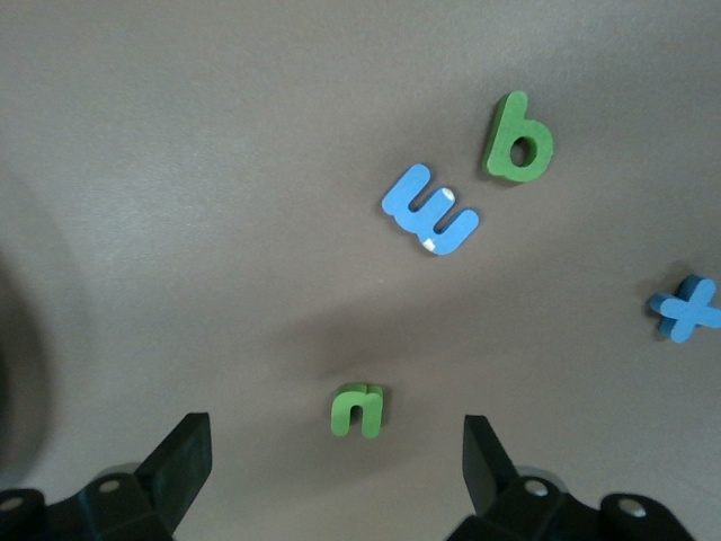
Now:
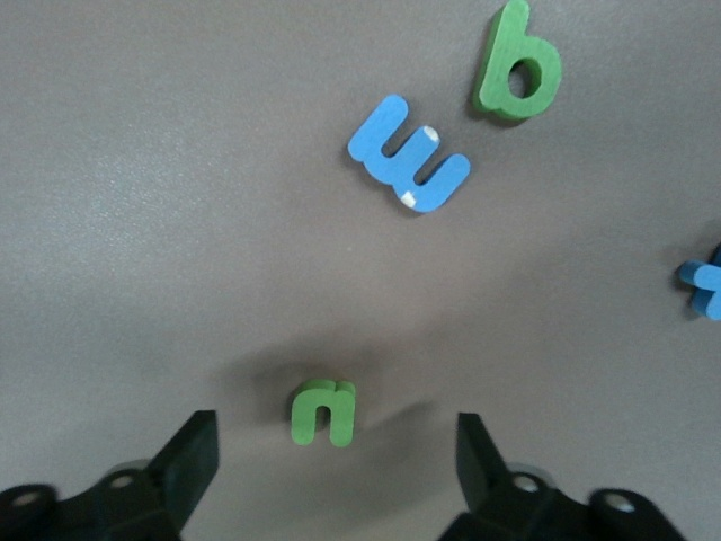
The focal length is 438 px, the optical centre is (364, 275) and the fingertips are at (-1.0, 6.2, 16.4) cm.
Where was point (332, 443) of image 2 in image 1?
[363, 435]
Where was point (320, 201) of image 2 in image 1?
[358, 243]
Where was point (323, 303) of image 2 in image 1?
[359, 324]
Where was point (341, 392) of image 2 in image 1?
[372, 395]
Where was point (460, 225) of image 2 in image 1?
[470, 264]
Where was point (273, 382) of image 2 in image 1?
[316, 385]
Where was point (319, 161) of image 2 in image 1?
[357, 212]
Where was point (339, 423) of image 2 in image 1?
[369, 419]
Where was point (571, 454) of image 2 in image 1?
[560, 449]
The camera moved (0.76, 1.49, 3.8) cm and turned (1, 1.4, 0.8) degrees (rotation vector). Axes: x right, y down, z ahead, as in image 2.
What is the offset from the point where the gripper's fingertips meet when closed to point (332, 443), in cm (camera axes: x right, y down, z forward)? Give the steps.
Same point in image 1: (363, 435)
Lens distortion: small
Without the rotation = (363, 435) rotated by (-1, -1.4, -0.8) degrees = (355, 444)
Parallax in x = 355 - 332 = 23 px
Pixels from centre = 355 - 364 = -9 px
Depth = (focal length * move right - pixels from centre * move ahead) / parallax = (438 * 0.76 - (-9) * 3.8) / 23 = (332.88 - (-34.2)) / 23 = 367.08 / 23 = 16.0 cm
Right of the camera = (x - centre x) * depth / focal length = (332 - 364) * 16.0 / 438 = -1.2 cm
Down from the camera = (y - centre y) * depth / focal length = (443 - 275) * 16.0 / 438 = 6.1 cm
From the fingertips = (right, down, depth) - fingertips = (-1.2, 6.1, 16.0) - (-1.0, 6.2, 16.4) = (-0.2, -0.1, -0.4) cm
Between the fingers? yes
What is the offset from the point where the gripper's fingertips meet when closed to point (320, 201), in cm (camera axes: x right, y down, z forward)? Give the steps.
Same point in image 1: (358, 243)
Lens distortion: small
Without the rotation = (358, 243) rotated by (-1, -1.4, -0.8) degrees = (347, 251)
Parallax in y = 251 - 201 = 50 px
Pixels from centre = 251 - 275 = -24 px
Depth = (focal length * move down - pixels from centre * move ahead) / parallax = (438 * 1.49 - (-24) * 3.8) / 50 = (652.62 - (-91.2)) / 50 = 743.82 / 50 = 14.9 cm
Right of the camera = (x - centre x) * depth / focal length = (320 - 364) * 14.9 / 438 = -1.5 cm
Down from the camera = (y - centre y) * depth / focal length = (201 - 275) * 14.9 / 438 = -2.5 cm
From the fingertips = (right, down, depth) - fingertips = (-1.5, -2.5, 14.9) - (-1.0, 6.2, 16.4) = (-0.5, -8.7, -1.5) cm
Between the fingers? no
